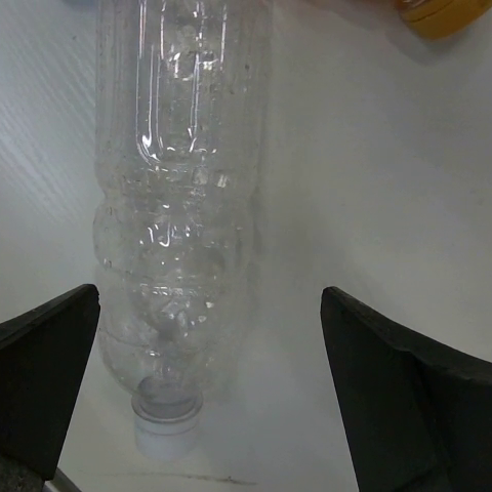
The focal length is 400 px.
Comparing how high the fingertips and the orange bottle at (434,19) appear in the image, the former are lower.
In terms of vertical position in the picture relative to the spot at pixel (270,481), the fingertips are further up.
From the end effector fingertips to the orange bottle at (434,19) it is 13.4cm.
